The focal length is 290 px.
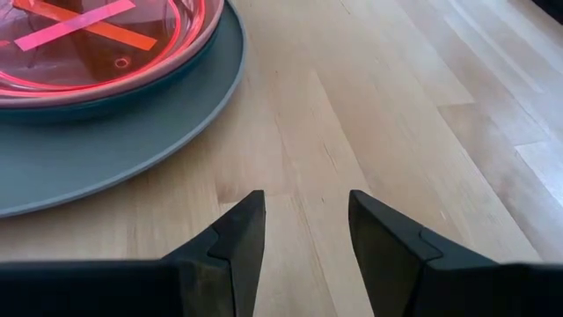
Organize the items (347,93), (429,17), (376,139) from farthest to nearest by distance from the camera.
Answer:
(429,17), (347,93), (376,139)

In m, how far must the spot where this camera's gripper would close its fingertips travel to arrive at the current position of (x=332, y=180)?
0.07

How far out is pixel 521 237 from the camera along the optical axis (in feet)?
0.59

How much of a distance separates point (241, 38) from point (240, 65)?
0.04 metres

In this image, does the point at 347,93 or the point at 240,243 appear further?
the point at 347,93

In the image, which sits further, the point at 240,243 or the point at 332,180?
the point at 332,180

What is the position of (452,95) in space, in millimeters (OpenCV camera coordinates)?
(150, -56, 250)

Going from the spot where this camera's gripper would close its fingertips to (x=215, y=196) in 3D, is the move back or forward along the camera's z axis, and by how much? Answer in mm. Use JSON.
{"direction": "forward", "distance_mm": 52}

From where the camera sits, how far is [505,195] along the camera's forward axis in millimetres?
197

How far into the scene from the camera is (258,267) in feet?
0.29

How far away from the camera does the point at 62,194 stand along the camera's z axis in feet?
0.42

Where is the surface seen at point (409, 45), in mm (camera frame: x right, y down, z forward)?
(127, -113, 284)

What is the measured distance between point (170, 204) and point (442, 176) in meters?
0.18

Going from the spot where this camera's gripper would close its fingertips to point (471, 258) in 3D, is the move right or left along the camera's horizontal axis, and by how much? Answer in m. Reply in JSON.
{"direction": "right", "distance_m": 0.030}

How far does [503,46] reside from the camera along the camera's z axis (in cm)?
31.6

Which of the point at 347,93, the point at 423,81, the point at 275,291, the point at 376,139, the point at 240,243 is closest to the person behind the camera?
the point at 240,243

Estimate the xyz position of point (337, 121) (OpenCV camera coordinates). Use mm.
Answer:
(41, -27, 210)

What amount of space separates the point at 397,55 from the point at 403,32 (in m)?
0.05

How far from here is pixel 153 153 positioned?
0.15 meters

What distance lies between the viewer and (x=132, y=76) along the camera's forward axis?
147 mm

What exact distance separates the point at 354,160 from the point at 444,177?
0.213 feet

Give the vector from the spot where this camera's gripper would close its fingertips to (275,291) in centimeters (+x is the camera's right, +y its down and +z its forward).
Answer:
(-1.3, 4.5, 3.0)

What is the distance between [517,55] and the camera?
0.31 metres

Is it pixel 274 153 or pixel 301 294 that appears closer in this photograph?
pixel 301 294

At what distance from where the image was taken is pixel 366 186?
182 mm

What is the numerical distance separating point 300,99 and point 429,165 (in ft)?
0.34

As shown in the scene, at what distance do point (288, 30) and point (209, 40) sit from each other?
0.382ft
